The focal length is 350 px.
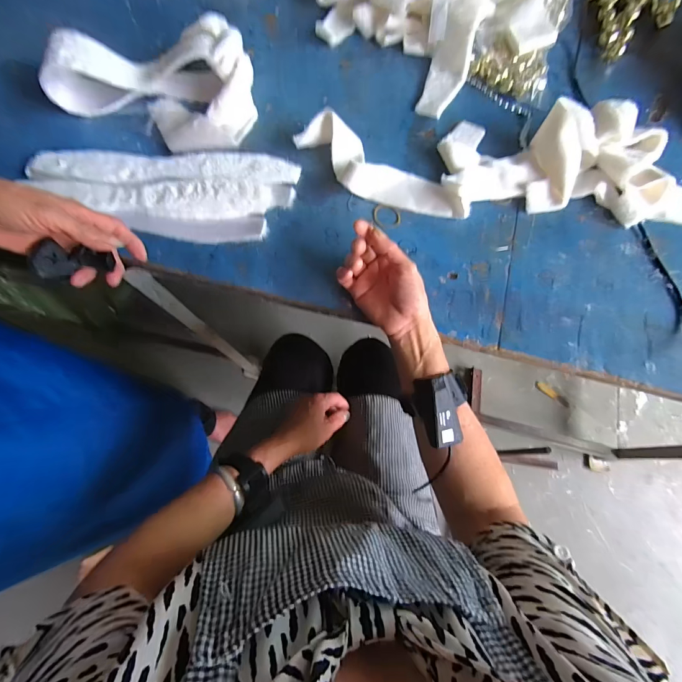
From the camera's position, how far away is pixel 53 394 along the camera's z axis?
449mm

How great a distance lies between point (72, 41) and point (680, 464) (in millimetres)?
1650

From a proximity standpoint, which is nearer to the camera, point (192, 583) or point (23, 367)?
point (192, 583)

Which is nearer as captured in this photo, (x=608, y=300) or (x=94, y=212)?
(x=94, y=212)

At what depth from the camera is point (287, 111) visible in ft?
1.749

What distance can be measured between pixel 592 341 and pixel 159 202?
55.4 centimetres

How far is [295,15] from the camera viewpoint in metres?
0.599

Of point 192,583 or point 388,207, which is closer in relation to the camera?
point 192,583

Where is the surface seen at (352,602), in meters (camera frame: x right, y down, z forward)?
(0.007, 0.163, 0.221)

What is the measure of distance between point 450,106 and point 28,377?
2.190ft

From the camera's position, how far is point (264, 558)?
25.4cm

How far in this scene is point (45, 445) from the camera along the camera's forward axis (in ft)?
1.337

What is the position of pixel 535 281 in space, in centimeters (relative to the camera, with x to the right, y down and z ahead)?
(23.8, -7.3, 43.3)

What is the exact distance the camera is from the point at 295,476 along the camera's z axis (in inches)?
19.24

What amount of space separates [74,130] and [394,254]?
0.543 meters

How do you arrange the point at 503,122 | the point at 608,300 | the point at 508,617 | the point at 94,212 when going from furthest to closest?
1. the point at 503,122
2. the point at 608,300
3. the point at 94,212
4. the point at 508,617

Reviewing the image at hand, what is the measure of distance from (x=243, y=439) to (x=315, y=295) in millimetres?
212

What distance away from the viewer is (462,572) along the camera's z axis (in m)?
0.262

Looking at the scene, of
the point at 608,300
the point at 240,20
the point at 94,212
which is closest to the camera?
the point at 94,212

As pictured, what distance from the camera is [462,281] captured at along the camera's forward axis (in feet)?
1.424

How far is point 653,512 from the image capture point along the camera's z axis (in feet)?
3.305

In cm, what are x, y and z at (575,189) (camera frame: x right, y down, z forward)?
(30.7, -19.8, 46.5)

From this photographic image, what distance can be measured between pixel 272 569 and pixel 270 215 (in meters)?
0.389
